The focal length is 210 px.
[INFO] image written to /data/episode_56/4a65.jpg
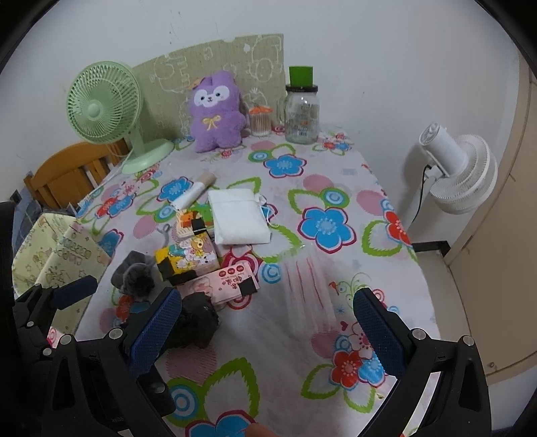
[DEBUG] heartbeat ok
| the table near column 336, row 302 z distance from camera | 205 mm |
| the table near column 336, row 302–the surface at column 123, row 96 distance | 528 mm |
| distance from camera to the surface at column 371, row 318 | 85 mm |
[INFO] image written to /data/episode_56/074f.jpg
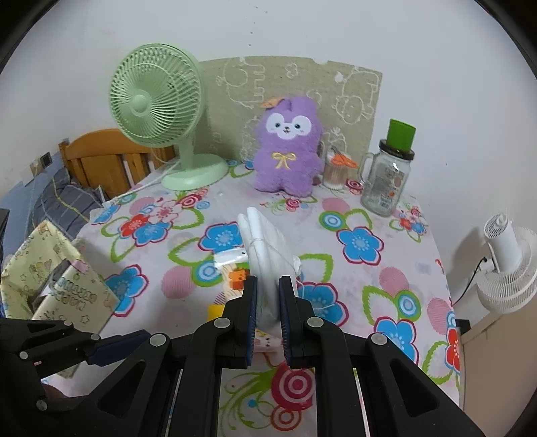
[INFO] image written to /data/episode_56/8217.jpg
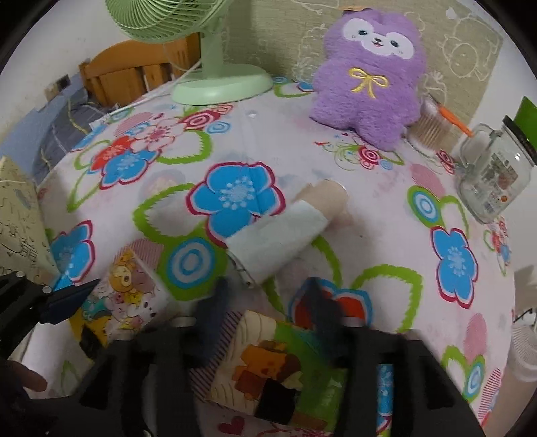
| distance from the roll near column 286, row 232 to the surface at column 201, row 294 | 66 mm |
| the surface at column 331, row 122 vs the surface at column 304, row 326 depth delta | 101 mm |
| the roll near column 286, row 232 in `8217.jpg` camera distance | 126 mm |
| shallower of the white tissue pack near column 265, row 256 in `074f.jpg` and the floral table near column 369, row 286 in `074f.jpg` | The white tissue pack |
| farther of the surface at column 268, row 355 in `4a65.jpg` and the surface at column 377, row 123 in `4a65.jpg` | The surface at column 377, row 123 in `4a65.jpg` |
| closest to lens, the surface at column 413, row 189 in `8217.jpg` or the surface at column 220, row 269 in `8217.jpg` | The surface at column 220, row 269 in `8217.jpg` |
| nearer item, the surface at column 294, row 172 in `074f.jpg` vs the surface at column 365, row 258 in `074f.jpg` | The surface at column 365, row 258 in `074f.jpg` |
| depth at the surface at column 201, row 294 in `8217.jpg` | 121 mm |
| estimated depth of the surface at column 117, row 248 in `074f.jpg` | 294 mm |
